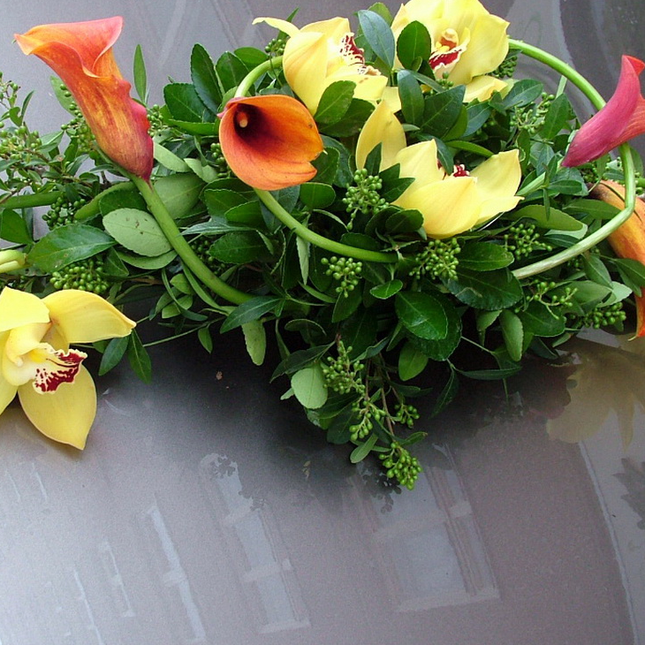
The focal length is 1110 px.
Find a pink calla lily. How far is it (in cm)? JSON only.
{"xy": [97, 87], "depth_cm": 62.5}
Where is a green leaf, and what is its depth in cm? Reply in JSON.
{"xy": [66, 246], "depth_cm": 66.0}
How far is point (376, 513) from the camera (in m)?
0.670
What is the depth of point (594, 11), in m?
0.899
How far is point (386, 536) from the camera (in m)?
0.662
